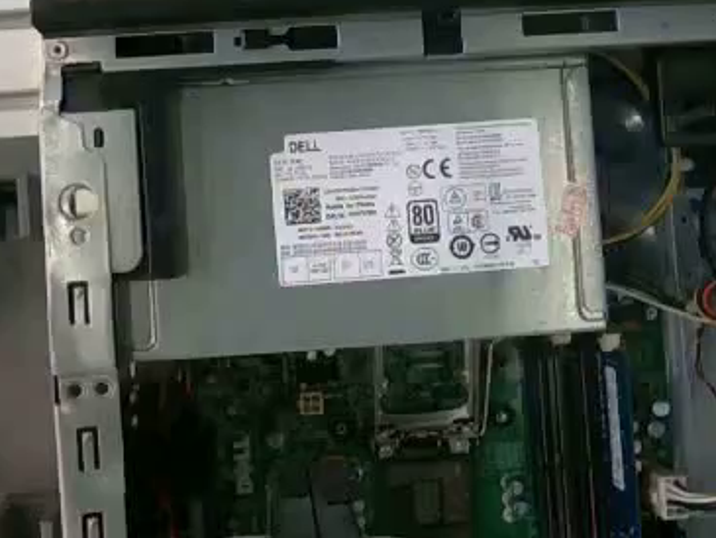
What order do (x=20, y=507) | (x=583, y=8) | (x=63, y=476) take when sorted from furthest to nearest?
(x=20, y=507) > (x=583, y=8) > (x=63, y=476)

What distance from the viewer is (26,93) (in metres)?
0.357

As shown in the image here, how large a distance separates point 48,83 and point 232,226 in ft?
0.209

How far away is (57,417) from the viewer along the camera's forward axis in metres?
0.198

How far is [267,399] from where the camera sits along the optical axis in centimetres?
36.0

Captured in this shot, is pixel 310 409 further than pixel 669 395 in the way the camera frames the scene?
No

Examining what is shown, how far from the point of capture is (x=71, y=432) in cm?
19.9

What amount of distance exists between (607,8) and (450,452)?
0.723 ft

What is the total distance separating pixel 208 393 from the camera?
356 mm

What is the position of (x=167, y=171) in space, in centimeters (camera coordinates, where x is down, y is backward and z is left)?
(-2.7, -21.0, 5.3)

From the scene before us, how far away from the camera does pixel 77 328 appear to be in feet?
0.653

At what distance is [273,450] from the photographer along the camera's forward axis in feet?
1.183

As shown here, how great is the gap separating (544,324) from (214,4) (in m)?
0.128

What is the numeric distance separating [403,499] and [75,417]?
20.6 centimetres

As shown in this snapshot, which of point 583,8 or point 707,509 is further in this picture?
point 707,509

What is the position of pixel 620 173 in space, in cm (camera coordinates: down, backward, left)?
(-4.6, -38.9, -12.5)

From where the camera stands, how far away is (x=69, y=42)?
0.653 feet

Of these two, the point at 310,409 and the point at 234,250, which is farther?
the point at 310,409

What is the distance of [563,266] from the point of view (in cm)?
23.1

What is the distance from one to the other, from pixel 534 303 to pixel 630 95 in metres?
0.197

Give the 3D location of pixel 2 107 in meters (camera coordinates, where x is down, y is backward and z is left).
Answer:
(-0.078, -0.355, 0.172)

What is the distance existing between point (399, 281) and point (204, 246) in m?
0.056

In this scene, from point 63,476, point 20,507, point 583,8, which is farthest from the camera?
point 20,507
